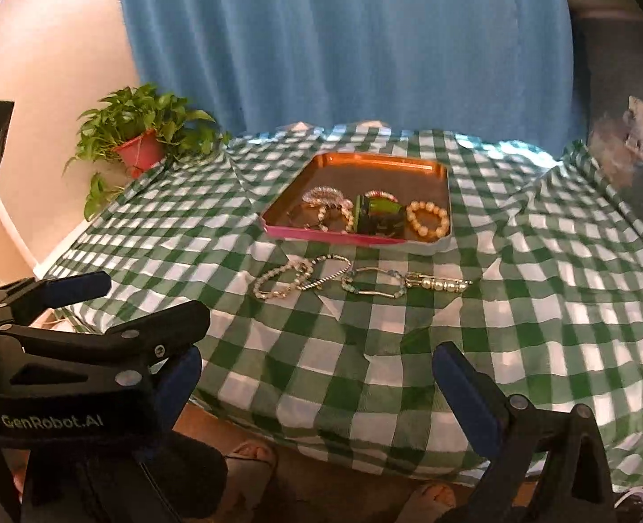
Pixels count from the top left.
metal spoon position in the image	not in view
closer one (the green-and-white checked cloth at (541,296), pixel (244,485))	the green-and-white checked cloth at (541,296)
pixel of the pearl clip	(441,284)
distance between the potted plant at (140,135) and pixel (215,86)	247 millimetres
